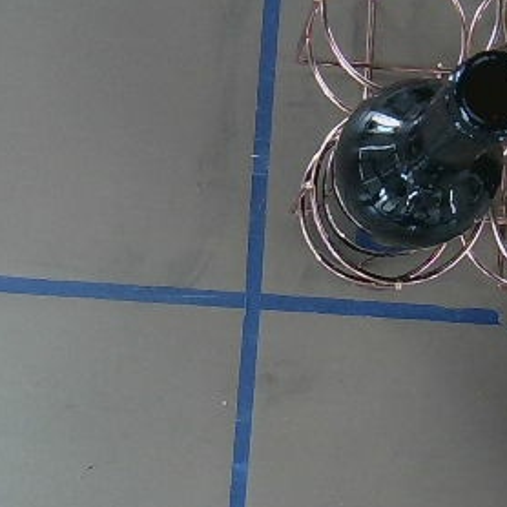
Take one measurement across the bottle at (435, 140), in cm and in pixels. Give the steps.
True size ≈ 6.5 cm
Edge pixels: (414, 81), (468, 228)
Size in the image = sqrt((468 - 414)^2 + (228 - 81)^2) = 157 px
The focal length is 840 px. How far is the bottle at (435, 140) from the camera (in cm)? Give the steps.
Depth = focal length * true size / size in the image = 840 * 6.5 / 157 = 34.8 cm
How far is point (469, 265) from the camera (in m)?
0.522
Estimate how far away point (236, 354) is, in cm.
52.1
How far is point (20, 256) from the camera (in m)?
0.510
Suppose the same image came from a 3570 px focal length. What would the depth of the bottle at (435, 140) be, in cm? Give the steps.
Depth = focal length * true size / size in the image = 3570 * 6.5 / 157 = 147.8 cm
